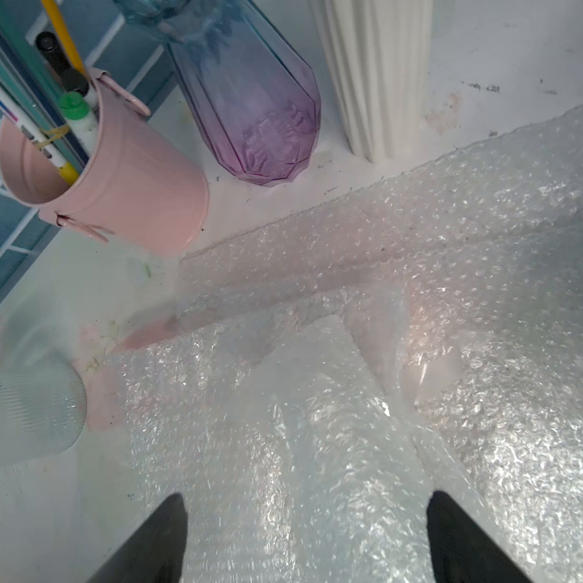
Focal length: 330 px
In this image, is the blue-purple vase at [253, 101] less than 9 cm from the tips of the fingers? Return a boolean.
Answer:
false
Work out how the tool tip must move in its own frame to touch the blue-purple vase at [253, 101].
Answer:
left by 3.4 cm / up by 10.3 cm / forward by 17.2 cm
